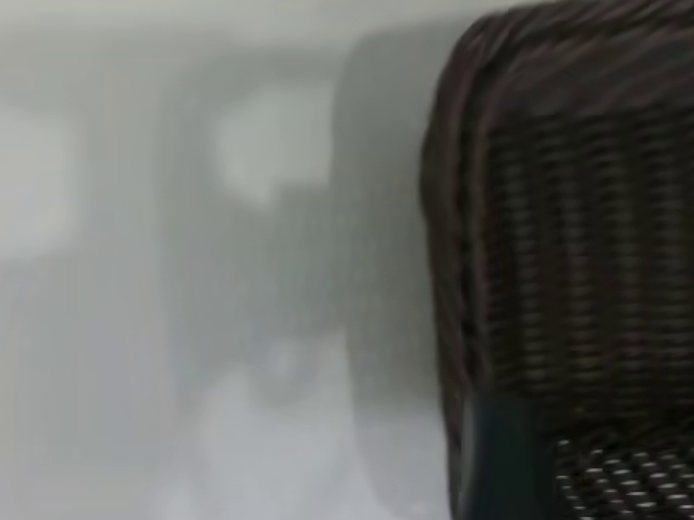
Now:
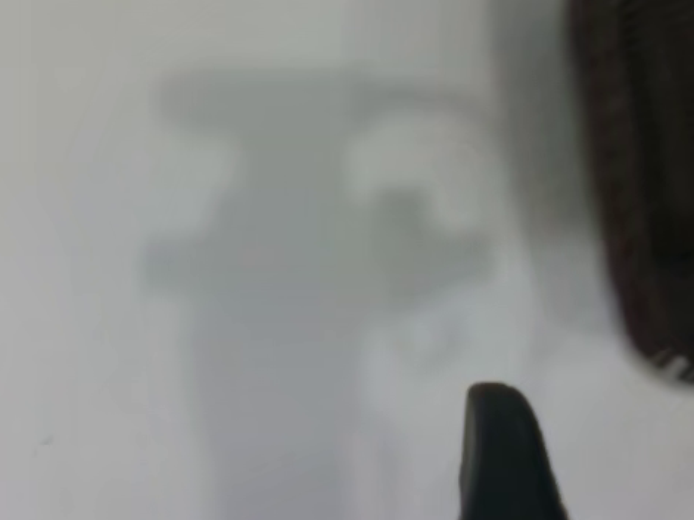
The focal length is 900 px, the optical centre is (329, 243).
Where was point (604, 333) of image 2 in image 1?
[445, 509]
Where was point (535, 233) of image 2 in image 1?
[374, 389]
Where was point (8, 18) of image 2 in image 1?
out of view
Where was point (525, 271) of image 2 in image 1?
[359, 434]
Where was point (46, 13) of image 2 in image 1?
out of view
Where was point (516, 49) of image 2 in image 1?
[364, 172]
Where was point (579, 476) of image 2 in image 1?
out of view
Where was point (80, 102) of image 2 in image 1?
out of view
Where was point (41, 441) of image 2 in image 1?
out of view
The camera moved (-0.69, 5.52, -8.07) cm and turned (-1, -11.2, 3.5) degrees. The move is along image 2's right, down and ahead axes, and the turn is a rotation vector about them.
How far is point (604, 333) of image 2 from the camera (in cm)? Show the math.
Match in image 1: (445, 509)
Lens distortion: small
Without the rotation = (445, 509) rotated by (1, 11.2, -3.5) degrees = (646, 491)
Shift in y = 491 - 333 = 158 px
Pixels from centre = 491 - 243 = 248 px
Depth = (focal length * move down - pixels from centre * move ahead) / shift = (900 * 5.52 - 248 * (-8.07)) / 158 = (4968 - (-2001.36)) / 158 = 6969.36 / 158 = 44.1 cm
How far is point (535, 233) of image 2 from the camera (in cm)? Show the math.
Match in image 1: (374, 389)
Lens distortion: small
Without the rotation = (374, 389) rotated by (1, 11.2, -3.5) degrees = (563, 368)
Shift in y = 368 - 233 = 135 px
Pixels from centre = 368 - 243 = 125 px
Depth = (focal length * move down - pixels from centre * move ahead) / shift = (900 * 5.52 - 125 * (-8.07)) / 135 = (4968 - (-1008.75)) / 135 = 5976.75 / 135 = 44.3 cm
